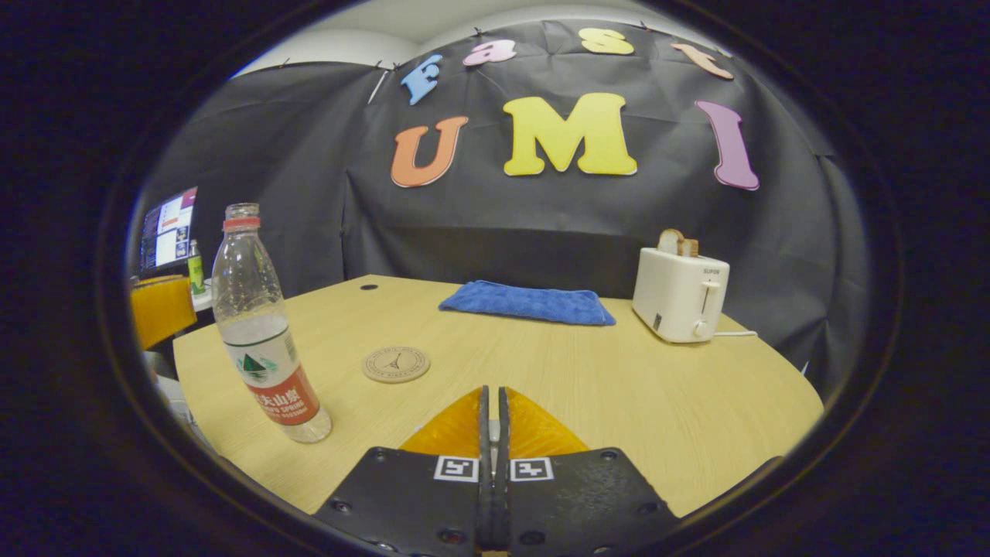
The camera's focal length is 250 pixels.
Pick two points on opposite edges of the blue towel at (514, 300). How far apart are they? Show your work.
True size ≈ 35.5 cm
Edge pixels: (452, 295), (606, 309)
Size in the image = sqrt((606 - 452)^2 + (309 - 295)^2) = 155 px
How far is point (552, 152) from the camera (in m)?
0.562
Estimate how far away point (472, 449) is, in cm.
7.7
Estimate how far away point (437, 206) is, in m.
0.720
